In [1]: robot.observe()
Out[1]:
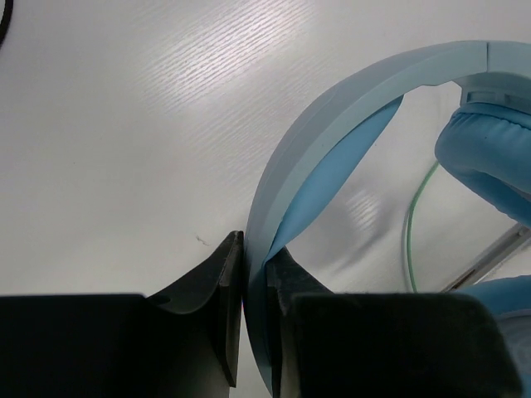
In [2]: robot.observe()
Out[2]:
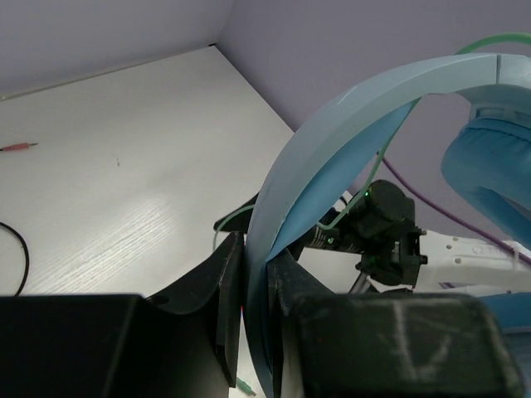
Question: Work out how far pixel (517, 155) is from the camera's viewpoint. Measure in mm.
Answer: 125

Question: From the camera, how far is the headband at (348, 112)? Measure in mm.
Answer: 101

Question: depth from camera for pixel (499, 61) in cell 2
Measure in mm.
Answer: 103

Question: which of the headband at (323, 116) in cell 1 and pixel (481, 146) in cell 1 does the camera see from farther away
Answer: pixel (481, 146) in cell 1

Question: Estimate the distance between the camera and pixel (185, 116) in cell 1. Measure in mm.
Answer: 267

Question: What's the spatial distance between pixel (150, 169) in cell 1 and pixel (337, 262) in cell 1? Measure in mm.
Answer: 186

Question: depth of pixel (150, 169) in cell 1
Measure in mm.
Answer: 266

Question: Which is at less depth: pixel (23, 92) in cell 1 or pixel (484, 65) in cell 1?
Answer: pixel (484, 65) in cell 1

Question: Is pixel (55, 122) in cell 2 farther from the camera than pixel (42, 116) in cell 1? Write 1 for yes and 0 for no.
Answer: 1

